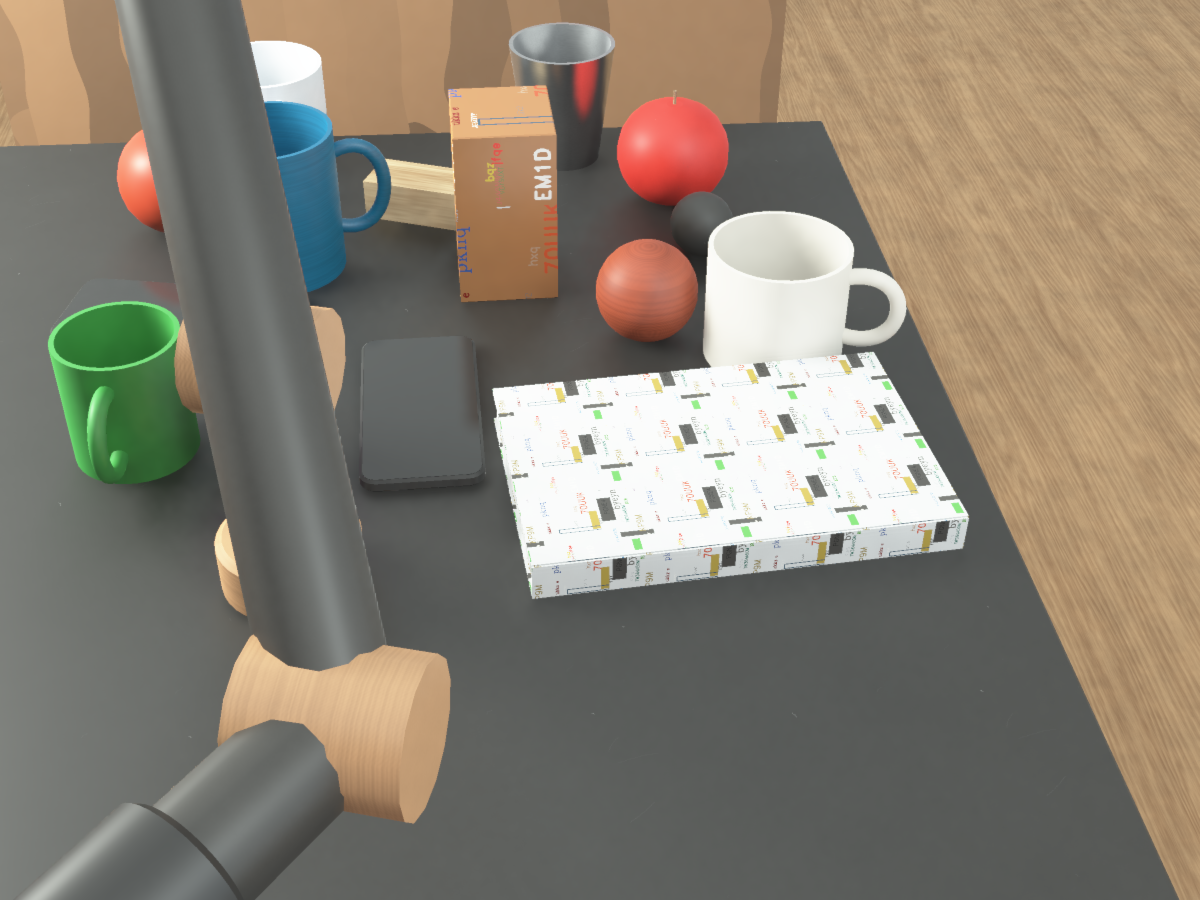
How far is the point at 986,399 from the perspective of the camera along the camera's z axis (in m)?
2.05

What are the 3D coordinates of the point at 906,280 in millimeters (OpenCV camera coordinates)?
(452, -250, 2288)

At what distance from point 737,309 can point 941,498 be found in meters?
0.18

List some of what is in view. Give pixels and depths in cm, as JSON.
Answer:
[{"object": "book", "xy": [718, 474], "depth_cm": 87.4}, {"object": "cup", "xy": [568, 83], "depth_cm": 116.5}]

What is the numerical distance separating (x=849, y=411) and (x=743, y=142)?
409 millimetres

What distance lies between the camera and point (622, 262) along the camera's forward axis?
0.99 m

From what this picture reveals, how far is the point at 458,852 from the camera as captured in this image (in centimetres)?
69.1

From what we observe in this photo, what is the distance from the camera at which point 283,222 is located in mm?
554

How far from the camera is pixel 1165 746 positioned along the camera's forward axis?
156.3 centimetres

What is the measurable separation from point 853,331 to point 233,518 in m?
0.55

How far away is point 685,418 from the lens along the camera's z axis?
0.92 m

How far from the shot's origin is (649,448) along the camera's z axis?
0.89 metres

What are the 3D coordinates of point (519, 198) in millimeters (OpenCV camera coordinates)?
(-53, -165, 1018)

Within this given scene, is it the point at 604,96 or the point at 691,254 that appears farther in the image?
the point at 604,96

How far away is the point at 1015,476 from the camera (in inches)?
75.37

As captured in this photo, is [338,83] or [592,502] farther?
[338,83]

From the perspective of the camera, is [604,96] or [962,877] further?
[604,96]

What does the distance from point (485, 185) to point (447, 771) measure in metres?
0.43
